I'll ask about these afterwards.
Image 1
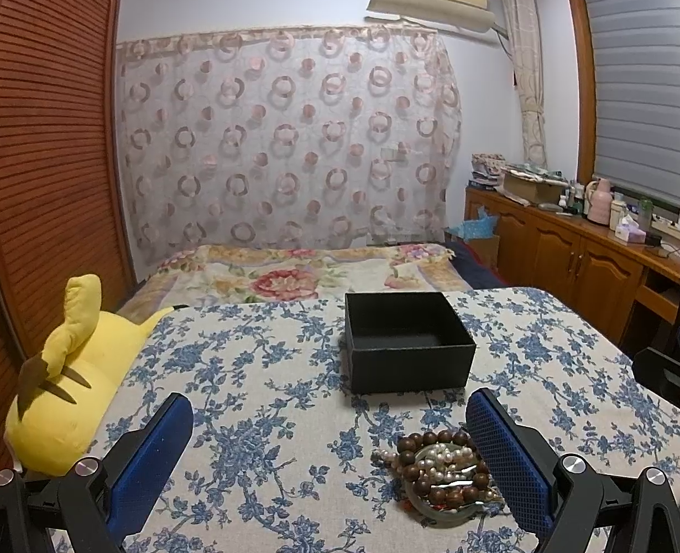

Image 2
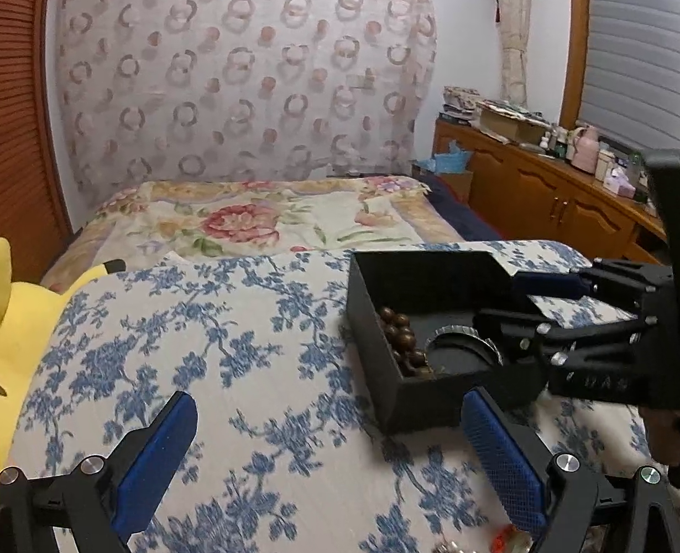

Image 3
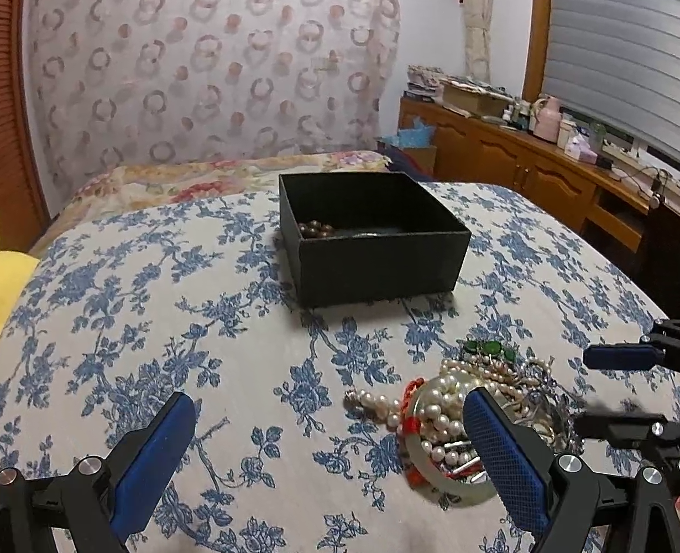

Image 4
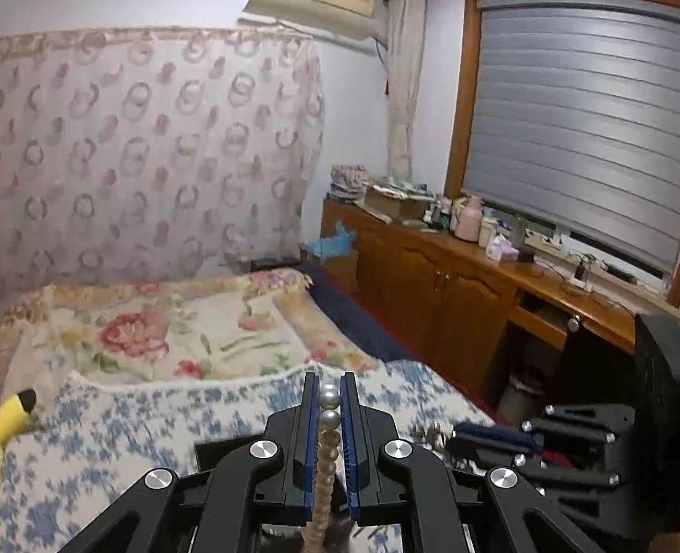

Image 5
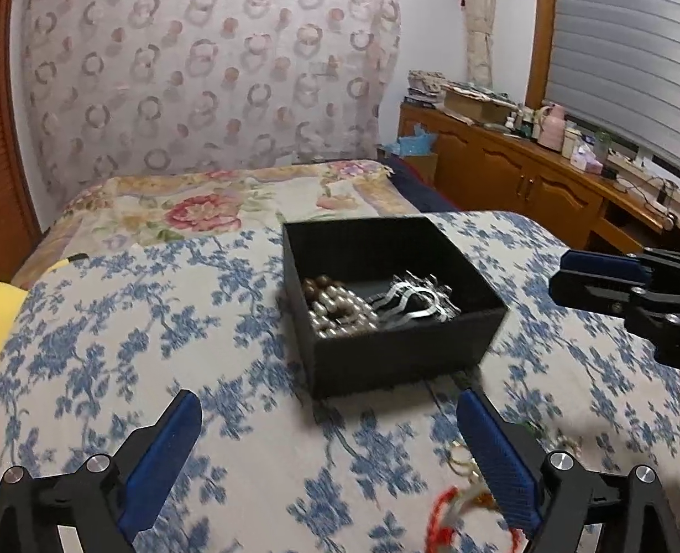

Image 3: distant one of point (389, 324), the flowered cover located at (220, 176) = The flowered cover located at (220, 176)
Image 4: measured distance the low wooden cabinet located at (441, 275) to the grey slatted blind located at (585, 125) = 1.135 m
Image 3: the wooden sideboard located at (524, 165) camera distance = 1.374 m
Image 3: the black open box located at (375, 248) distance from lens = 0.224 m
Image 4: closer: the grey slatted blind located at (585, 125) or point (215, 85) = The grey slatted blind located at (585, 125)
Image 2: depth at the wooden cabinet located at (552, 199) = 1.344 m
